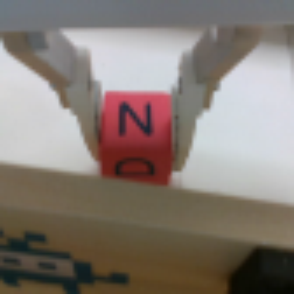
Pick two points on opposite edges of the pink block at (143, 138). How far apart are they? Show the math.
Actual size ≈ 3.6 cm
Opposite edges: (103, 138), (169, 138)
Size in pixels = 169 - 103 = 66 px
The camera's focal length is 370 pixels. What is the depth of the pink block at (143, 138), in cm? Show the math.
Depth = focal length × actual size / size in pixels = 370 × 3.6 / 66 = 20.2 cm
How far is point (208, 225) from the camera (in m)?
0.121
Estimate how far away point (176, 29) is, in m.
0.283
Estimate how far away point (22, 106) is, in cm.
23.0
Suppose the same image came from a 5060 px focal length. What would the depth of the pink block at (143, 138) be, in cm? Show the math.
Depth = focal length × actual size / size in pixels = 5060 × 3.6 / 66 = 276.0 cm
